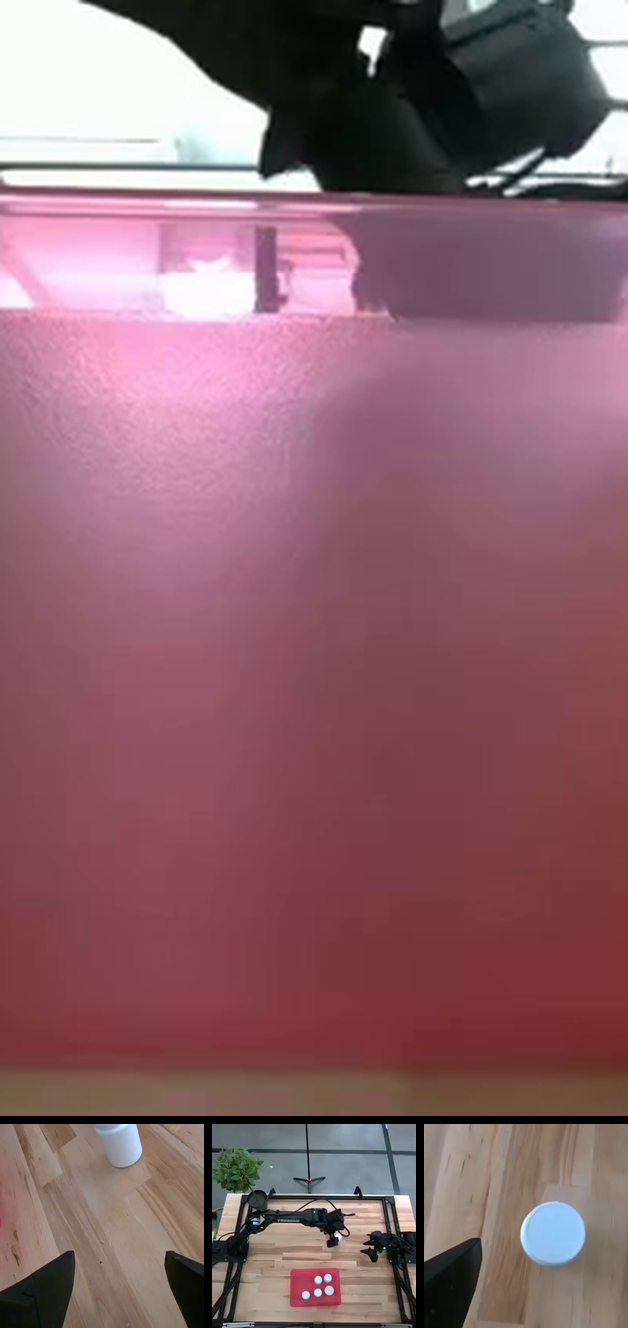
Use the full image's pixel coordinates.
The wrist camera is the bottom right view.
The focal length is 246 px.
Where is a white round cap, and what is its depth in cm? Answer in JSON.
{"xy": [553, 1233], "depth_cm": 13.8}
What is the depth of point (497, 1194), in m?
0.211
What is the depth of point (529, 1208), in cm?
21.0
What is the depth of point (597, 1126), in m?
0.226
